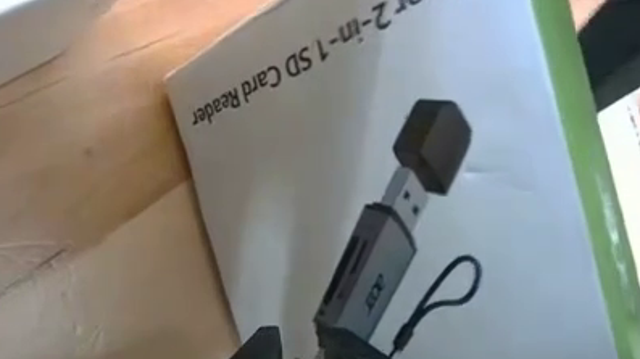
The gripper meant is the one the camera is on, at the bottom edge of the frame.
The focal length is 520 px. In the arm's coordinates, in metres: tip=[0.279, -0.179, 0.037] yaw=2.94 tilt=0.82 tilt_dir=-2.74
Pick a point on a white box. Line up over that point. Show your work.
White box: at (387, 36)
Spot straight below the gripper: (213, 341)
Error right in the picture: about -0.007 m (measured parallel to the ground, though from here the point appears right of the landing spot)
Error up in the picture: about 0.056 m
Picture right, in the arm's axes = (cos(yaw), sin(yaw)) = (cos(2.94), sin(2.94)) = (-0.980, 0.200)
Picture up, in the arm's axes = (-sin(yaw), cos(yaw)) = (-0.200, -0.980)
Move = error right * picture right + error up * picture up = -0.007 * (-0.980, 0.200) + 0.056 * (-0.200, -0.980) = (-0.004, -0.056) m
Goal = tip + move = (0.279, -0.179) + (-0.004, -0.056) = (0.275, -0.235) m
Length of the move = sqrt((-0.004)^2 + (-0.056)^2) = 0.056 m
Lined up before the move (within 0.02 m)? 0.056 >= 0.02, so no
